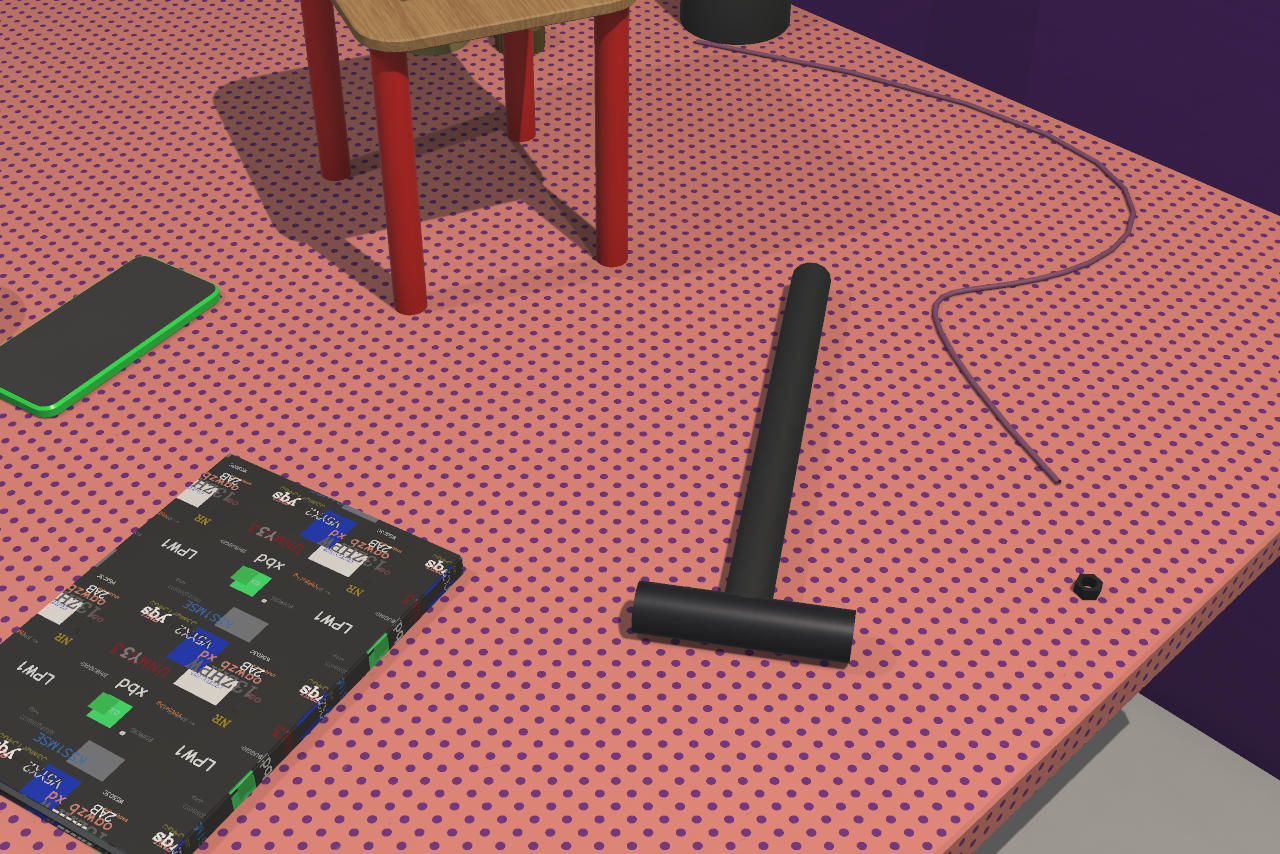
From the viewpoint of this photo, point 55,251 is 117.4 centimeters away.
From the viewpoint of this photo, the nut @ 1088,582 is 94.2 centimeters away.
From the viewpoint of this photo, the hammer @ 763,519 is 94.4 centimeters away.
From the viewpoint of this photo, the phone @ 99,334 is 109.1 centimeters away.
